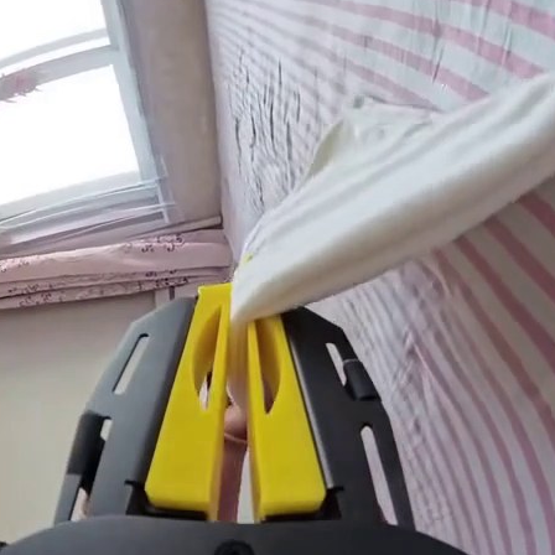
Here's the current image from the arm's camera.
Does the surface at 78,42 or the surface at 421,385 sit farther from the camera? The farther one is the surface at 78,42.
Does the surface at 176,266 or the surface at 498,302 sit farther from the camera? The farther one is the surface at 176,266.
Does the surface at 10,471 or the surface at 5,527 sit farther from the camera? The farther one is the surface at 10,471.
